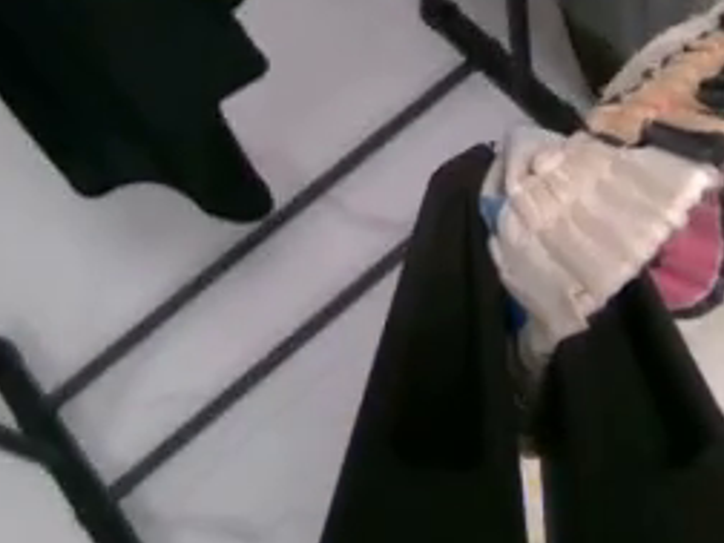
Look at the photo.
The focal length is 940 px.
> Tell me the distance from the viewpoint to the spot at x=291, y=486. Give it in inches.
41.7in
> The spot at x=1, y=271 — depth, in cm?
124.0cm
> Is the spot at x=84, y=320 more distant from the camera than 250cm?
No
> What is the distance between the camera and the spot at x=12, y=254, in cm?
124.6cm
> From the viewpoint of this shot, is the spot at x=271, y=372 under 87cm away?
No
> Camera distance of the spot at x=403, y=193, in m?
1.170m
